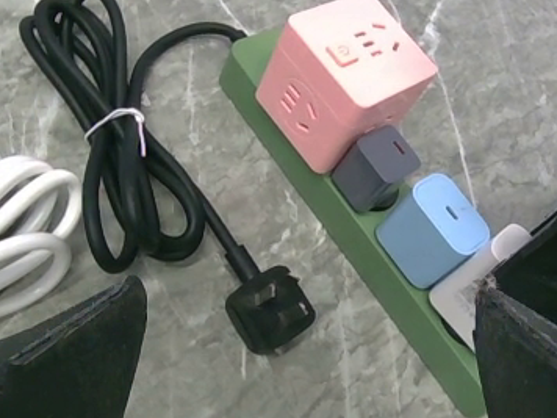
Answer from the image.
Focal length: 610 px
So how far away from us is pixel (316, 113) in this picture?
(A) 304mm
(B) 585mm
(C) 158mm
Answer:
(A) 304mm
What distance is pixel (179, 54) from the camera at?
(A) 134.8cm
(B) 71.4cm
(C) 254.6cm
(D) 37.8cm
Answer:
(D) 37.8cm
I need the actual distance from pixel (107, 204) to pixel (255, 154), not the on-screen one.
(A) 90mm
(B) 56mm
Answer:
(A) 90mm
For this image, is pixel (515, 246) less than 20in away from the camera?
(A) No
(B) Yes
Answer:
(B) Yes
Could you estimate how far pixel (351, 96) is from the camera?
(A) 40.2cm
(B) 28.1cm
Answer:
(B) 28.1cm
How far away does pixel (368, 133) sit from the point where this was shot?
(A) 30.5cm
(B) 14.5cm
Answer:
(A) 30.5cm
